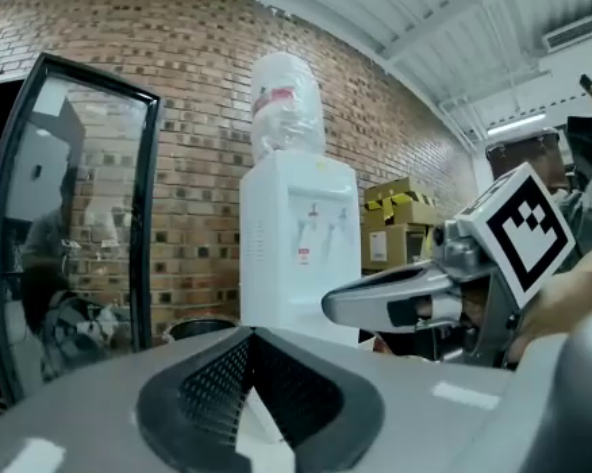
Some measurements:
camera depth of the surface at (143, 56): 59 centimetres.
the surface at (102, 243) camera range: 34 centimetres.
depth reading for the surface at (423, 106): 243 centimetres.
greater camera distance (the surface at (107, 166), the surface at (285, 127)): The surface at (285, 127).
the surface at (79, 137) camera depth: 27 centimetres.
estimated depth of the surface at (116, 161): 36 centimetres.
